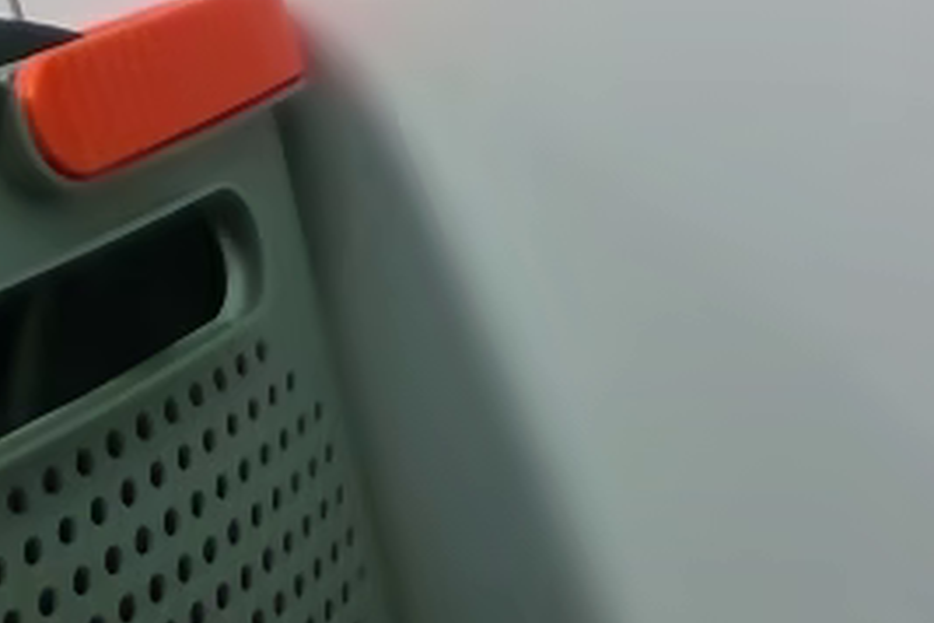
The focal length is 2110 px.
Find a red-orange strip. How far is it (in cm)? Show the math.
Position in the image: (180, 64)
Edge pixels: (133, 14), (187, 132)
Apparent size = √((187 − 133)² + (132 − 14)²) = 130 px
Real size ≈ 2.6 cm
Distance = focal length × real size / apparent size = 2110 × 2.6 / 130 = 42.2 cm
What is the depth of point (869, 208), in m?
0.44
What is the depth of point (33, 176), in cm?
39.9
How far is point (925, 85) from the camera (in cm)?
42.6
